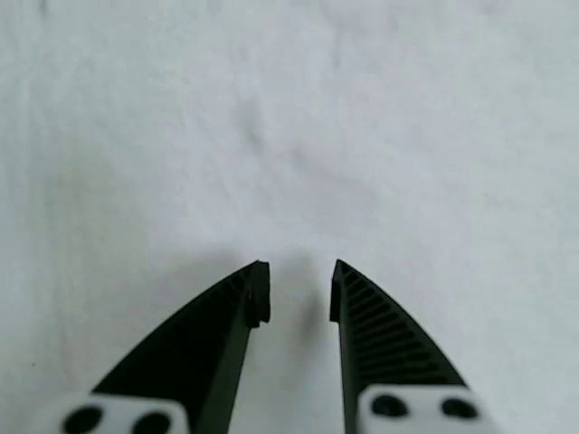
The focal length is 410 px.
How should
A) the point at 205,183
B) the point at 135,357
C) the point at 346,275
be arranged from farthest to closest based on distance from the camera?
the point at 205,183 > the point at 346,275 > the point at 135,357

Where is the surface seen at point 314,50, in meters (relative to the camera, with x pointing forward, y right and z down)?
(0.145, 0.009, -0.059)

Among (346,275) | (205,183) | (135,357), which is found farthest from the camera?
(205,183)

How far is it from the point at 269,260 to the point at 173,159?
0.052 meters

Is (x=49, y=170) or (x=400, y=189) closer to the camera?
(x=400, y=189)

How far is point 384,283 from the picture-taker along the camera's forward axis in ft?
0.435

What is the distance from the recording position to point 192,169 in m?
0.149

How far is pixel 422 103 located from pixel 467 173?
1.08 inches

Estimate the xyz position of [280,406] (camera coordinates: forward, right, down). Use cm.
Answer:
(13.5, -0.3, 6.2)

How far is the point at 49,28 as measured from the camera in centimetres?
16.6

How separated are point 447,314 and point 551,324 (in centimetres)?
3.0

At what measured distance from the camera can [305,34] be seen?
0.478ft

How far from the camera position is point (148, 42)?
0.157 m

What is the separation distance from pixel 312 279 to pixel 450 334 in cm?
4.6

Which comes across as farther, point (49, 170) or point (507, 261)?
point (49, 170)

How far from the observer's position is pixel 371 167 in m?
0.137

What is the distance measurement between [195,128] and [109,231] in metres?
0.050

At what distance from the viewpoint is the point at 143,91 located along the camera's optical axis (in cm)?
15.6

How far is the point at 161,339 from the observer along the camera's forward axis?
96mm

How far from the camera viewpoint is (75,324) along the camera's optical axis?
0.152 m

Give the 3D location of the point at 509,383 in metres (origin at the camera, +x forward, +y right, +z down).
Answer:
(0.123, 0.066, 0.050)
